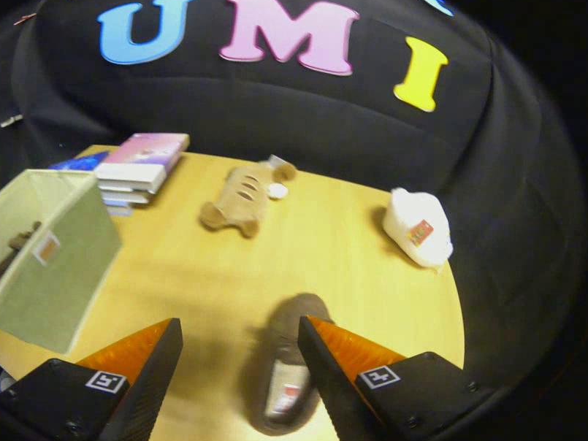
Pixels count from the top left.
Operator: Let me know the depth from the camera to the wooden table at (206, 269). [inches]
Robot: 14.4 inches
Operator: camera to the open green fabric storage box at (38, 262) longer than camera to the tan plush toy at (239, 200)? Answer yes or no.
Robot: no
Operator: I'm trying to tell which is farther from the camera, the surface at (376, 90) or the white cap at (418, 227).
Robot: the surface at (376, 90)
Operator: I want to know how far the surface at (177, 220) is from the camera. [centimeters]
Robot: 43.3 centimeters
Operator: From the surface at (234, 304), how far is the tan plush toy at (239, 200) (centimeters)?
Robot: 21.3 centimeters
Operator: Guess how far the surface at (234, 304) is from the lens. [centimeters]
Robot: 32.9 centimeters
